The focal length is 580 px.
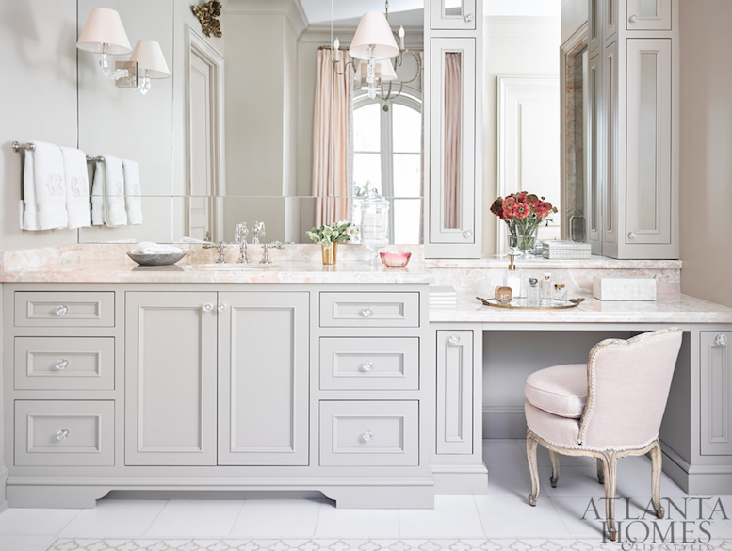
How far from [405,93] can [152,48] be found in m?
1.25

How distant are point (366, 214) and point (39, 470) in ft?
5.70

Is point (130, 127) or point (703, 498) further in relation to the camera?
point (130, 127)

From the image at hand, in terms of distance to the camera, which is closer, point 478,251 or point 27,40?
point 27,40

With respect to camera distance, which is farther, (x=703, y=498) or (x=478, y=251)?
(x=478, y=251)

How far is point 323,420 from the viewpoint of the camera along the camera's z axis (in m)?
2.33

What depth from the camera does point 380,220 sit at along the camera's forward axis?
2717mm

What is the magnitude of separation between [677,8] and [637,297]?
1411 mm

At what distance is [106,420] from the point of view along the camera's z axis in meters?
2.33

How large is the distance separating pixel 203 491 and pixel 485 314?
1.37m

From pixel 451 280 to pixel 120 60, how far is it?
195cm

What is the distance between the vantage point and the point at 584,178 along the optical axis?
120 inches

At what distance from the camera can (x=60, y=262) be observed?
2666 millimetres

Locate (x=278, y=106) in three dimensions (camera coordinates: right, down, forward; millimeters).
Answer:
(-428, -824, 2854)

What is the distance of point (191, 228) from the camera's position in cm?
287

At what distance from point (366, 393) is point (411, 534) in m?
0.54

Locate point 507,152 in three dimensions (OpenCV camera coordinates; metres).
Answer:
(0.72, -0.63, 2.99)

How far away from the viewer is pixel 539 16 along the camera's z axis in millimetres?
2963

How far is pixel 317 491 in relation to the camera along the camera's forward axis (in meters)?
2.41

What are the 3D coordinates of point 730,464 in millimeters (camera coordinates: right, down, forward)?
(1512, 785, 2433)

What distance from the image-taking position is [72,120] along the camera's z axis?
9.04 ft
